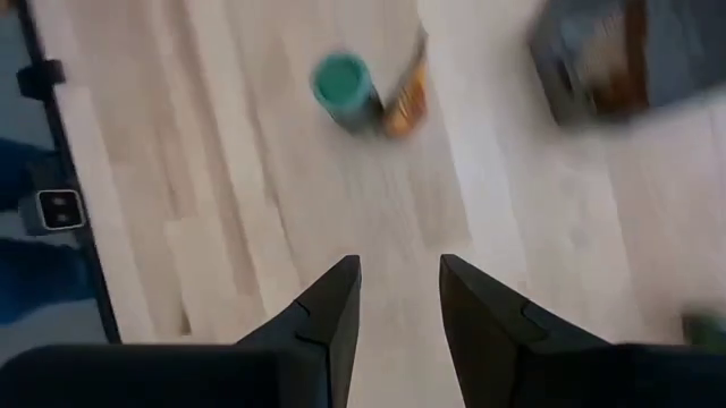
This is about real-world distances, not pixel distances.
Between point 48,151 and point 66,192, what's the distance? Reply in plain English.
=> About 0.064m, straight-line.
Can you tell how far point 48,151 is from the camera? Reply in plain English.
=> Around 0.422m.
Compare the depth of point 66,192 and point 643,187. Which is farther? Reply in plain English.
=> Point 66,192 is the farther one.
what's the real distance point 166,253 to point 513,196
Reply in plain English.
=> Best guess: 0.382m.
